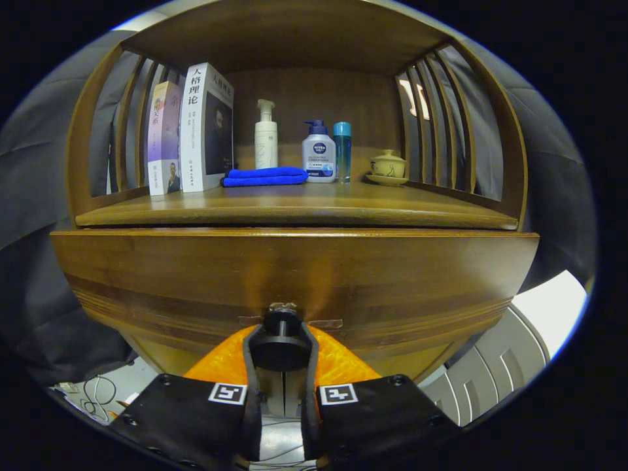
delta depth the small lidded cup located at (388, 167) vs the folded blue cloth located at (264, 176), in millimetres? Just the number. 55
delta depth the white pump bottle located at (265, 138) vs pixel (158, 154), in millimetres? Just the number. 106
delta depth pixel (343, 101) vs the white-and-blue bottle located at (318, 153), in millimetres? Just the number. 66
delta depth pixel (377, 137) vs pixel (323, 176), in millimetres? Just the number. 85
